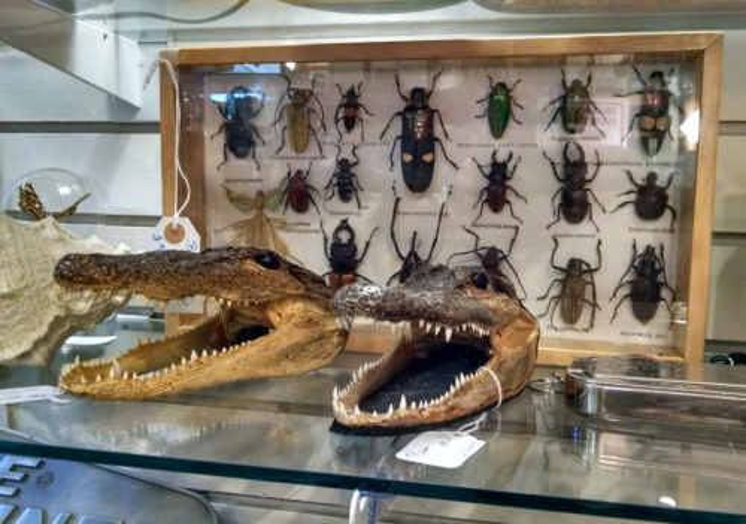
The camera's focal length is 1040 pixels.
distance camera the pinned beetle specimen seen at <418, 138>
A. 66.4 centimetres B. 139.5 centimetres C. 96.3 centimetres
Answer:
A.
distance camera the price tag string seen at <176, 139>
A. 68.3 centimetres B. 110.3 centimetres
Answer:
A.
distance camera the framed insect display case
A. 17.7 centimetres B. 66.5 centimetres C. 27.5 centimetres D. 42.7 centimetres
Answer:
B.
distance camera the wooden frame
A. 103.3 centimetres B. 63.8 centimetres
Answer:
B.
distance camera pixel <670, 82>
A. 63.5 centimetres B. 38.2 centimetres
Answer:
A.
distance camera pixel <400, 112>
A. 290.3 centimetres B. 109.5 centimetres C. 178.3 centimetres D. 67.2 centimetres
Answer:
D.
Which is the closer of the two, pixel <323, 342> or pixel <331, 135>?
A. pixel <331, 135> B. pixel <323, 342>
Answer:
B.
